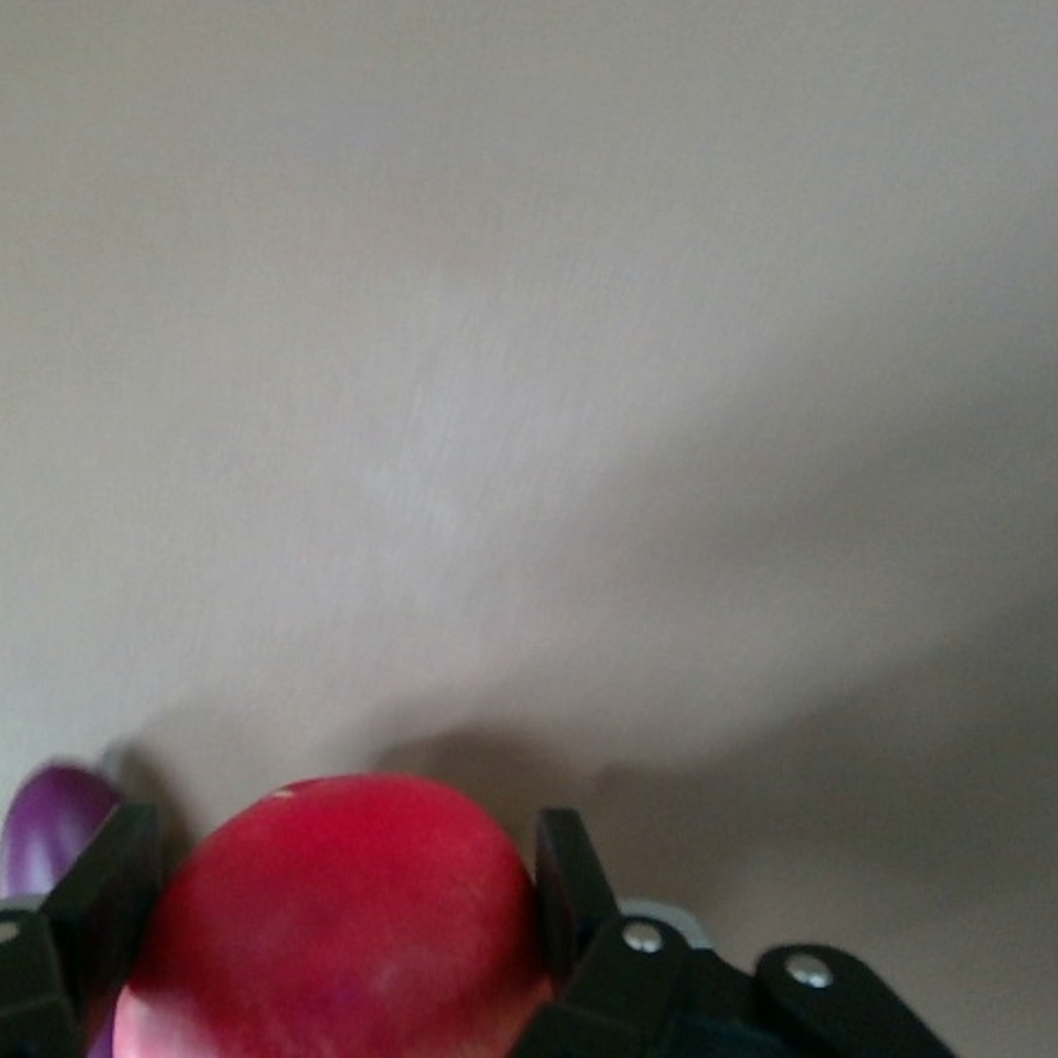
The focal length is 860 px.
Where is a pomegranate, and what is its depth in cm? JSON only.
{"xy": [340, 913], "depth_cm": 12.3}
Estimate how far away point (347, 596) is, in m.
0.19
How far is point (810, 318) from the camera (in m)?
0.16
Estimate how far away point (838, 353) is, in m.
0.16
